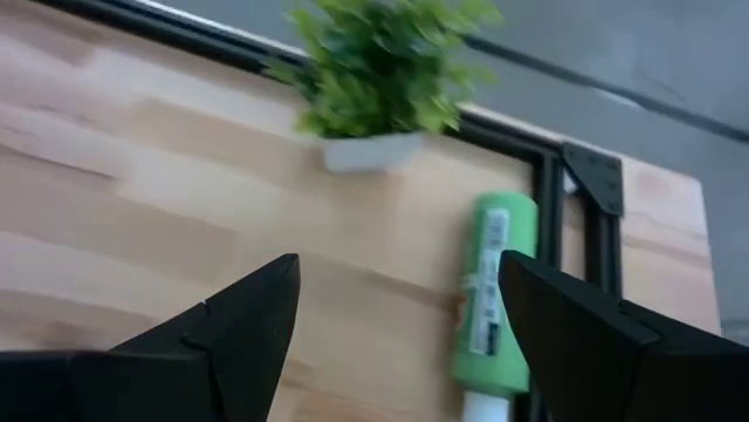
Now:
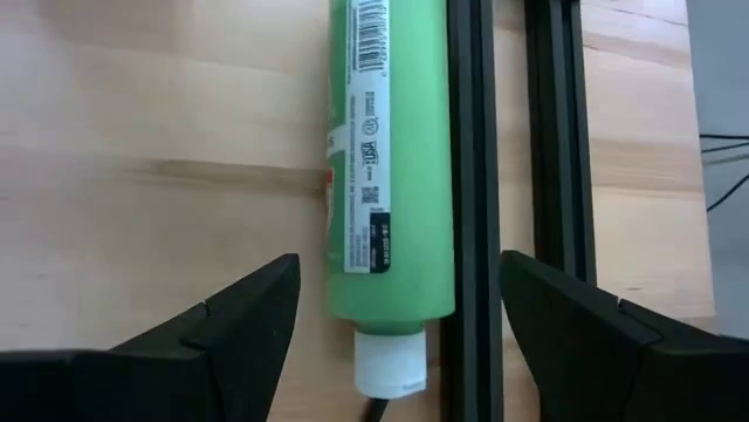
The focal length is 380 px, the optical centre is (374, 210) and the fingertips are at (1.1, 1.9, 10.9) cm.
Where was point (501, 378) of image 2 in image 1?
out of view
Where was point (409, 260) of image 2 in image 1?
[506, 351]
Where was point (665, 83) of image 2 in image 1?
[685, 276]
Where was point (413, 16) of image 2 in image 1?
[520, 225]
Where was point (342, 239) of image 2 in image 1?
[469, 334]
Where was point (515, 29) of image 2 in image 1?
[577, 228]
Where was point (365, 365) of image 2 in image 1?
[470, 410]
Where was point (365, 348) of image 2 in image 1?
[471, 400]
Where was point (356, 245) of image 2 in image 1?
[478, 338]
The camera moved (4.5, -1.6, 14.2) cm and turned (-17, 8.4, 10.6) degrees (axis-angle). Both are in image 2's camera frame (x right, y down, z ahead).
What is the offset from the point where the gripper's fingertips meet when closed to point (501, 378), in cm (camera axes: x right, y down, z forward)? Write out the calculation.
Match in image 1: out of view, so can't triangulate
Depth by eye ≈ 17.2 cm
Right of the camera = (x - centre x) * depth / focal length = (501 - 374) * 17.2 / 380 = 5.7 cm
Down from the camera = (y - centre y) * depth / focal length = (378 - 210) * 17.2 / 380 = 7.6 cm
Offset = (right, down, depth) - fingertips = (5.7, 7.6, 17.2) - (1.1, 1.9, 10.9) = (4.6, 5.7, 6.3) cm
Is that point where the fingertips would close? no
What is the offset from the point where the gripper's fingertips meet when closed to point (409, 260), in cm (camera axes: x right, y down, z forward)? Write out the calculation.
Match in image 1: (506, 351)
Lens distortion: small
With the camera's turn undone = (506, 351) rotated by (17, -8.4, -10.6) degrees = (452, 211)
Shift in y = 211 - 260 = -49 px
Pixels from centre = 211 - 210 = 1 px
Depth = (focal length * move down - pixels from centre * move ahead) / shift = (380 * (-1.6) - 1 * 14.2) / (-49) = (-608 - 14.2) / (-49) = -622.2 / (-49) = 12.7 cm
Right of the camera = (x - centre x) * depth / focal length = (409 - 374) * 12.7 / 380 = 1.2 cm
Down from the camera = (y - centre y) * depth / focal length = (260 - 210) * 12.7 / 380 = 1.7 cm
Offset = (right, down, depth) - fingertips = (1.2, 1.7, 12.7) - (1.1, 1.9, 10.9) = (0.1, -0.2, 1.8) cm
Is that point where the fingertips would close? no
